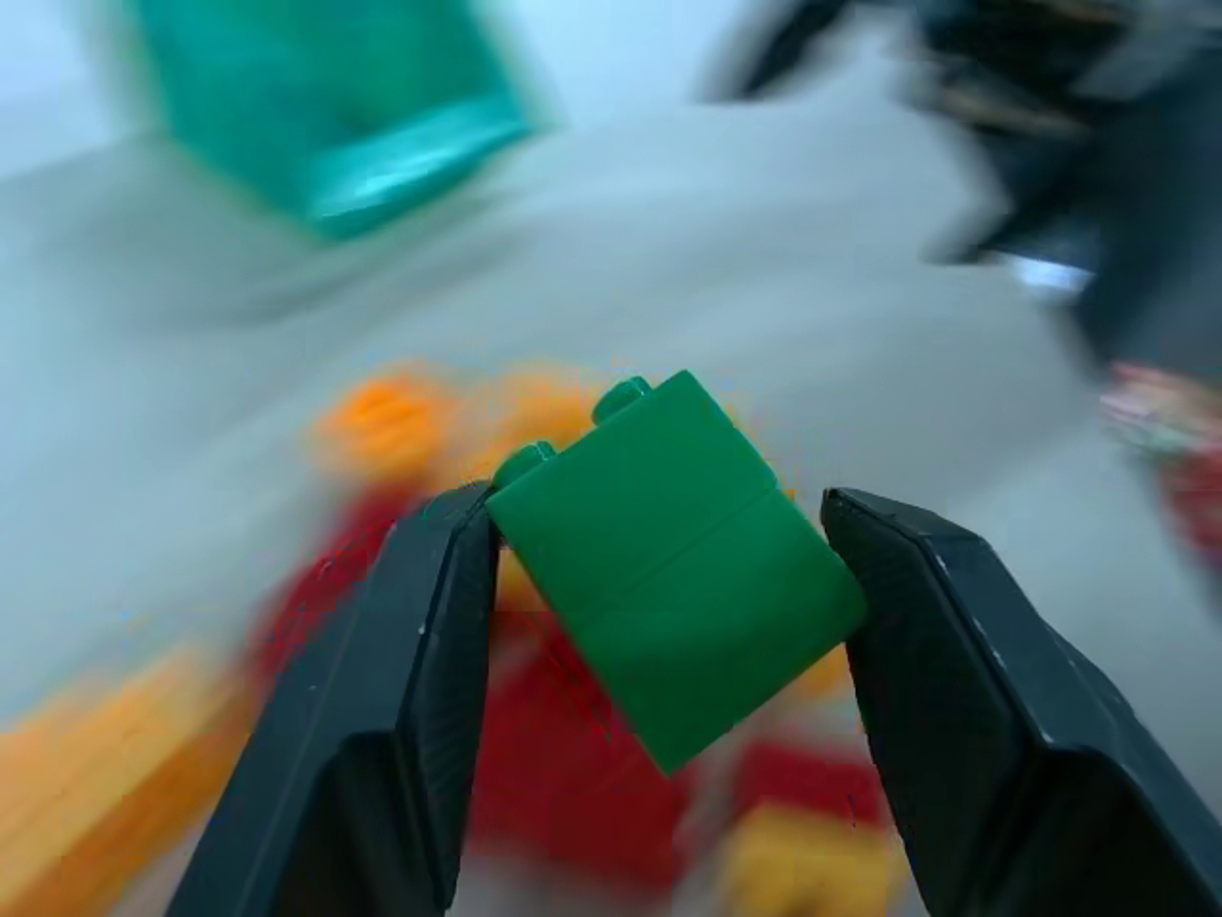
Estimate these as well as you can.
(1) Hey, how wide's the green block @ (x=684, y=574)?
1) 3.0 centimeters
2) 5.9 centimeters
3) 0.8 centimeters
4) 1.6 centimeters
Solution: 1
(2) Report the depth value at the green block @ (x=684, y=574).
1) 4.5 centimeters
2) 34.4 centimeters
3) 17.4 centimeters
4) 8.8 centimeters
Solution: 4
